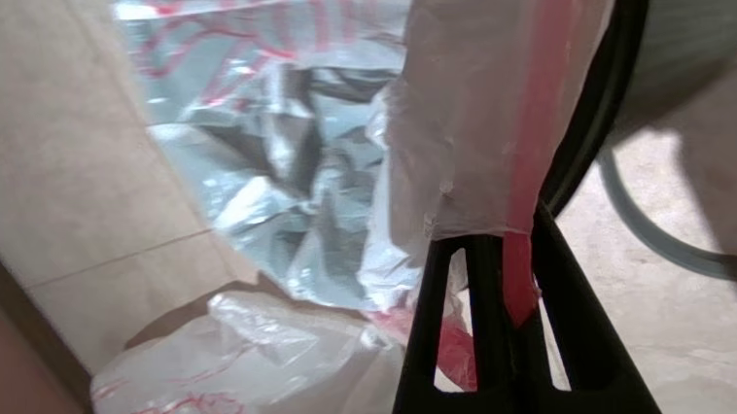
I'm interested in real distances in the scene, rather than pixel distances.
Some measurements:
Query: how far is it pixel <198, 287> to pixel <223, 305>
Result: 160 millimeters
Query: how far is it pixel <151, 294> to pixel <85, 66>
Result: 265 millimeters
Query: how far is it pixel <55, 270> to pixel <76, 342>
Result: 104 millimeters
Query: Give me the range from the camera to pixel <151, 294>.
Result: 757 millimeters
